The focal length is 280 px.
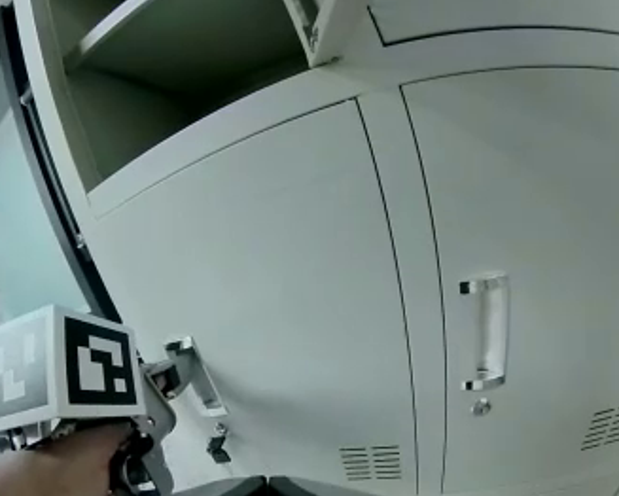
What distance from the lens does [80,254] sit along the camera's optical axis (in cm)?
109.3

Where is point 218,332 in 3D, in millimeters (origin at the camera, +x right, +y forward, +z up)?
(-87, 255, -78)

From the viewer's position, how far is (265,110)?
21.3 cm

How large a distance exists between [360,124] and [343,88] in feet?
0.092

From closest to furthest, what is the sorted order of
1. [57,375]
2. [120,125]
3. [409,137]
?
[57,375] < [409,137] < [120,125]

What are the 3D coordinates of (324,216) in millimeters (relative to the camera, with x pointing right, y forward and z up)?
(11, 221, 23)

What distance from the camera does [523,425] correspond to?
8.77 inches

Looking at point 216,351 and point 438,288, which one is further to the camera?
point 216,351

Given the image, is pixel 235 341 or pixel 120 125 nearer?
pixel 235 341

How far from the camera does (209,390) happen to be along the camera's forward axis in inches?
10.80

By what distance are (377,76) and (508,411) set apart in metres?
0.306

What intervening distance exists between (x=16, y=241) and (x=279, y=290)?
1.900 meters

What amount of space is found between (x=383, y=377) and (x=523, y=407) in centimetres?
15.0

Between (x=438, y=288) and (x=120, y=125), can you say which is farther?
(x=120, y=125)

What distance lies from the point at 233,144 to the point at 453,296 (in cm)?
20.5

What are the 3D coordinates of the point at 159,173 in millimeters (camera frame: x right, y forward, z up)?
(-125, 233, 70)

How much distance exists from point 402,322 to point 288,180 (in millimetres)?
142

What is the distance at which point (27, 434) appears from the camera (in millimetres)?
104

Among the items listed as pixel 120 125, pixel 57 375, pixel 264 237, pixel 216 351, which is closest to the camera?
pixel 57 375

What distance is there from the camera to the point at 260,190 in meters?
0.224

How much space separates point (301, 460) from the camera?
275mm

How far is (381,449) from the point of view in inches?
9.99

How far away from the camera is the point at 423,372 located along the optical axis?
9.09 inches
